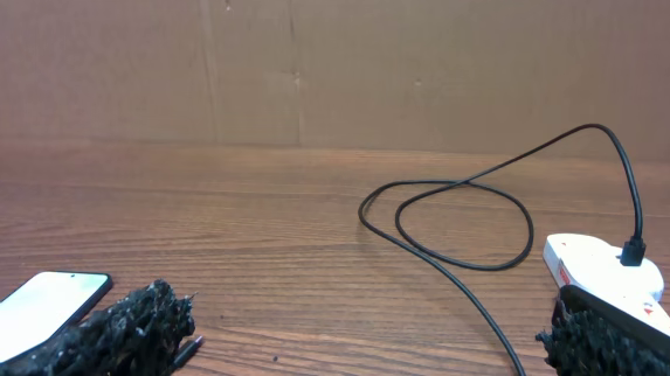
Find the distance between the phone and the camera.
32.7 cm

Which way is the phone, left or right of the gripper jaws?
left

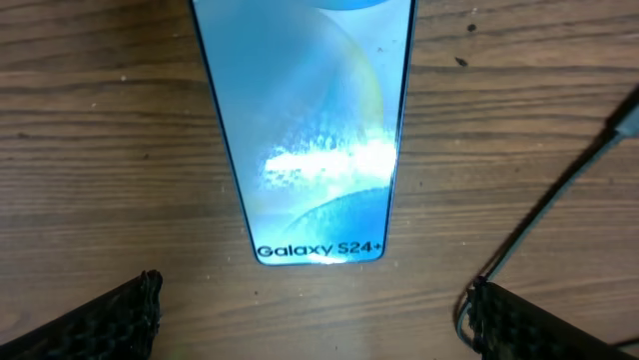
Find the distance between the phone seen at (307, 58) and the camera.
11.7 cm

